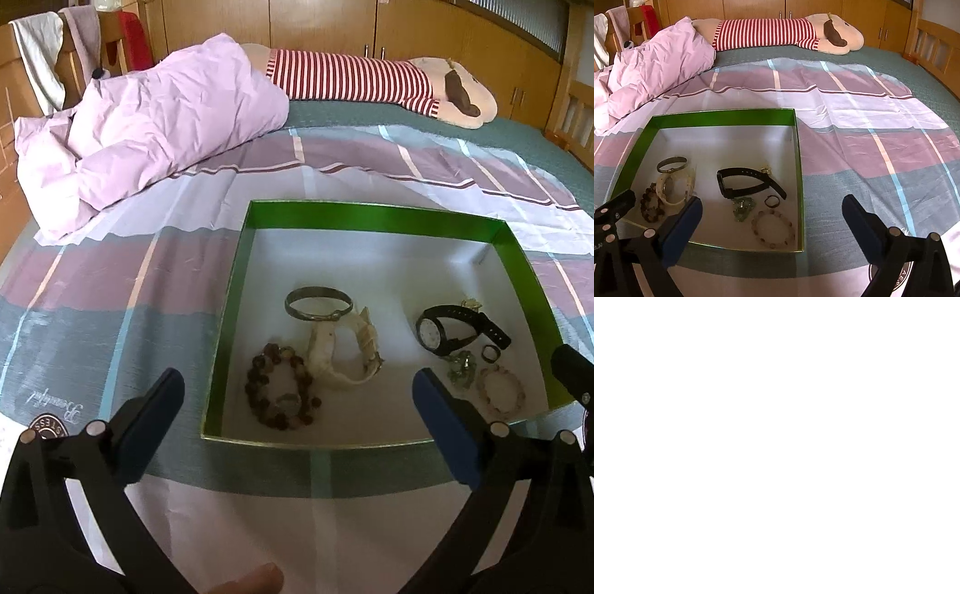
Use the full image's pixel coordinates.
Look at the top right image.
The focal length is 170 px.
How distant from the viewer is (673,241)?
0.206 ft

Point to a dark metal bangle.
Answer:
[672,164]

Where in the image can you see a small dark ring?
[772,201]

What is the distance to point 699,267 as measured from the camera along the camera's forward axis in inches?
6.61

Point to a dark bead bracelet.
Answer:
(651, 206)

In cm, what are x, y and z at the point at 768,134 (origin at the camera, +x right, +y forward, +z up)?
(-1.5, 30.0, 2.4)

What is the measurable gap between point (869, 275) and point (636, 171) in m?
0.404

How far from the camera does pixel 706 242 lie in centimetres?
19.3

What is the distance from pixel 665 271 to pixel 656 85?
568mm

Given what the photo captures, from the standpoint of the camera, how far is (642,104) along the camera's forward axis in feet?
1.368

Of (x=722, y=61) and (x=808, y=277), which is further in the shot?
(x=722, y=61)

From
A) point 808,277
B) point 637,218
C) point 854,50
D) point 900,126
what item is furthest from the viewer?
point 854,50

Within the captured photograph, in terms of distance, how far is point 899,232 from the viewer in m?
0.059

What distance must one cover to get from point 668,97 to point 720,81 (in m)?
0.184

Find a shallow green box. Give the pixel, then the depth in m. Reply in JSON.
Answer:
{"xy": [799, 162], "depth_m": 0.197}

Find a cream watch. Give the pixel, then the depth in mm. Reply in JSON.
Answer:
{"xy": [676, 187], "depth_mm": 242}

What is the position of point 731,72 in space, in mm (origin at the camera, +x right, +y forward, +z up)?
(-158, 528, 264)

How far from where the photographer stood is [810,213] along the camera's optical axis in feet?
0.741

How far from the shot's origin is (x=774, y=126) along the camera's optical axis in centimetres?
28.7

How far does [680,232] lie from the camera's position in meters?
0.071

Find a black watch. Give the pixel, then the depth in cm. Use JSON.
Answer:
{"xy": [746, 181], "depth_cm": 25.9}

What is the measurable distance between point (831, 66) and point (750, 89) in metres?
0.324

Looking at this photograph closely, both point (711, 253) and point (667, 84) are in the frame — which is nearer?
point (711, 253)
